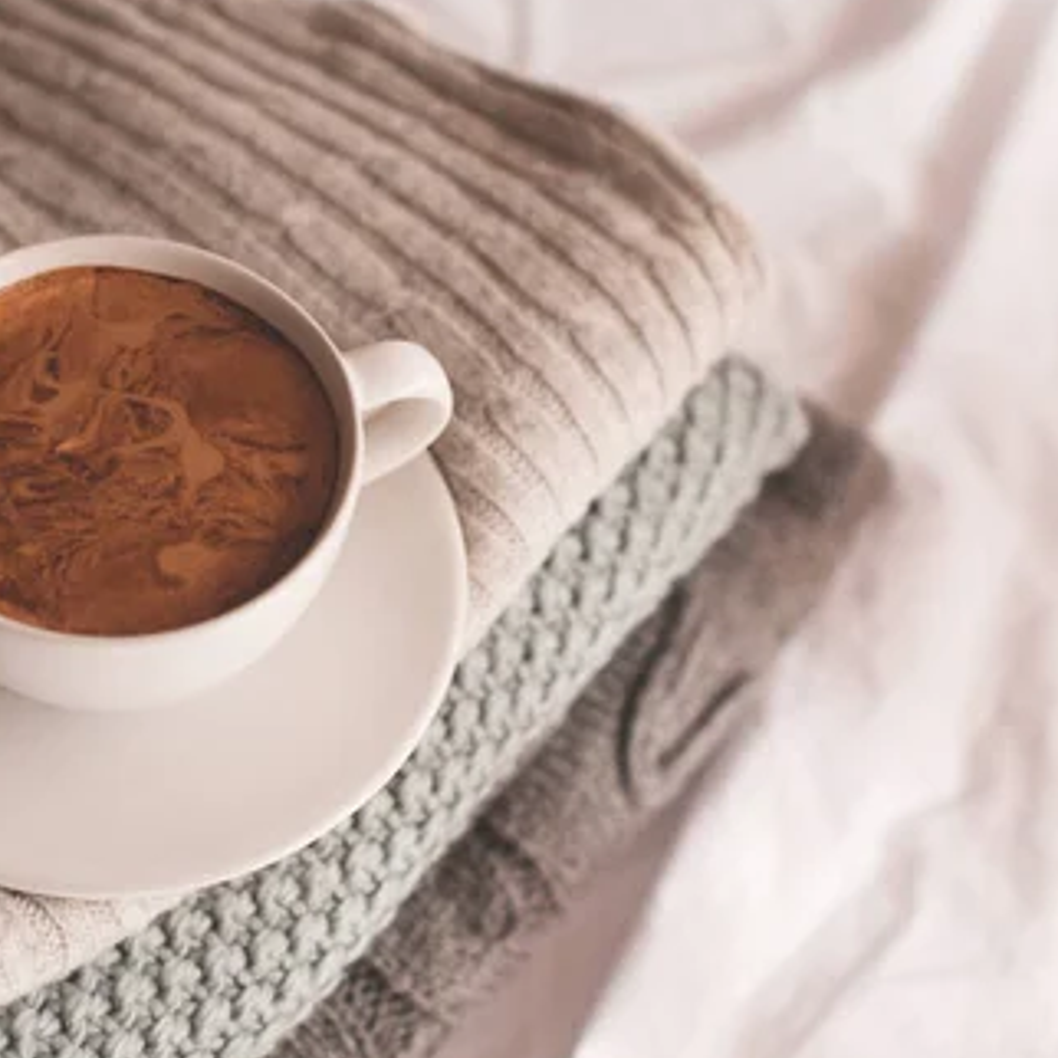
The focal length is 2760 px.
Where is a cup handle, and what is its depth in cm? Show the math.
Location: (395, 402)
Opposite edges: (395, 468), (399, 343)
Apparent size = √((399 - 395)² + (468 - 343)²) = 125 px
True size ≈ 2.6 cm
Distance = focal length × true size / apparent size = 2760 × 2.6 / 125 = 57.4 cm
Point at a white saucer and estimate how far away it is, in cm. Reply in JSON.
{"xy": [103, 767], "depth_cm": 56.0}
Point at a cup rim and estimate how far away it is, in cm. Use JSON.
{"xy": [70, 261], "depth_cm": 58.2}
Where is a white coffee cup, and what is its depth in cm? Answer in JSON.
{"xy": [215, 645], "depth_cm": 53.7}
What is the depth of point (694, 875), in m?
0.676
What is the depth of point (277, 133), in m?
0.666
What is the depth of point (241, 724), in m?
0.567
